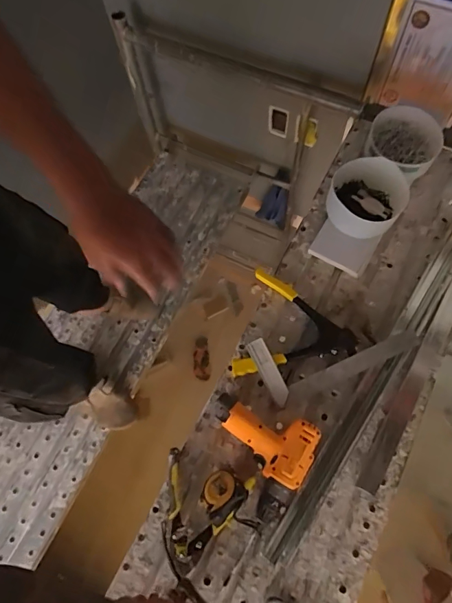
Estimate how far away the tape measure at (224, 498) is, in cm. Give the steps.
Edge pixels: (209, 519), (244, 484)
Real span ≈ 8.6 cm
Span in the image = √((244 − 209)² + (519 − 484)²) = 49 px
Focal length ≈ 400 px
Distance = focal length × real span / span in the image = 400 × 8.6 / 49 = 70.2 cm
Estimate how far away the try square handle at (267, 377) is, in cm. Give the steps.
Edge pixels: (253, 340), (285, 403)
Real span ≈ 13.8 cm
Span in the image = √((285 − 253)² + (403 − 340)²) = 71 px
Distance = focal length × real span / span in the image = 400 × 13.8 / 71 = 77.7 cm
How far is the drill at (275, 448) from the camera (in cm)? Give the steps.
Edge pixels: (223, 393), (265, 519)
Real span ≈ 24.3 cm
Span in the image = √((265 − 223)² + (519 − 393)²) = 133 px
Distance = focal length × real span / span in the image = 400 × 24.3 / 133 = 73.1 cm
